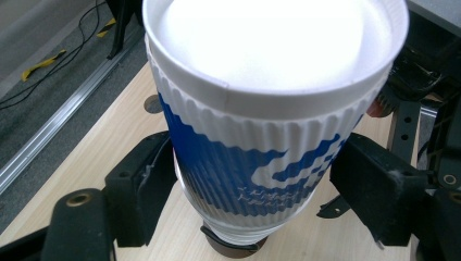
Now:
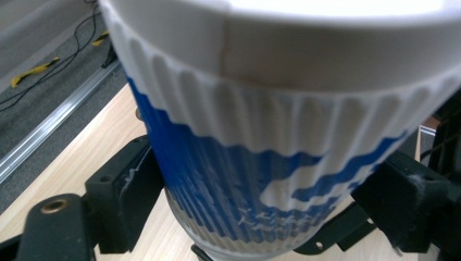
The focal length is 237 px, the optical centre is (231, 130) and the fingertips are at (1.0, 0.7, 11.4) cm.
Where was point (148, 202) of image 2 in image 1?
[161, 198]
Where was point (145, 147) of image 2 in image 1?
[158, 145]
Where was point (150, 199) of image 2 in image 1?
[163, 195]
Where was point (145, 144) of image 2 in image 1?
[157, 141]
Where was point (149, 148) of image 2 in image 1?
[162, 146]
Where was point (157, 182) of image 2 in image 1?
[168, 178]
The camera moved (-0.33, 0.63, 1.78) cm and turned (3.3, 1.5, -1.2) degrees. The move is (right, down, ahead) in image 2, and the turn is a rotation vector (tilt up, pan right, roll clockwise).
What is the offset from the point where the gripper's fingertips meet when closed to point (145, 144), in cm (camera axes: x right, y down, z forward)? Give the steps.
Match in image 1: (157, 141)
Lens distortion: small
With the camera's turn undone = (157, 141) rotated by (-3.3, -1.5, 1.2) degrees = (149, 153)
Shift in y = 153 − 144 = 9 px, too small to triangulate
Depth ≈ 8.3 cm
Right of the camera = (x − centre x) × depth / focal length = (145 − 231) × 8.3 / 237 = -3.0 cm
Down from the camera = (y − centre y) × depth / focal length = (144 − 130) × 8.3 / 237 = 0.5 cm
Offset = (right, down, depth) − fingertips = (-3.0, 0.5, 8.3) − (1.0, 0.7, 11.4) = (-4.0, -0.2, -3.1) cm
Between the fingers? maybe
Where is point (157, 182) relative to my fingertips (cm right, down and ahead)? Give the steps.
Match in image 1: (168, 178)
Lens distortion: small
With the camera's turn undone = (168, 178) rotated by (-3.3, -1.5, 1.2) degrees = (159, 191)
Shift in y = 191 − 182 = 9 px, too small to triangulate
Depth ≈ 8.6 cm
Right of the camera = (x − centre x) × depth / focal length = (157 − 231) × 8.6 / 237 = -2.7 cm
Down from the camera = (y − centre y) × depth / focal length = (182 − 130) × 8.6 / 237 = 1.9 cm
Offset = (right, down, depth) − fingertips = (-2.7, 1.9, 8.6) − (1.0, 0.7, 11.4) = (-3.7, 1.2, -2.8) cm
Between the fingers? maybe
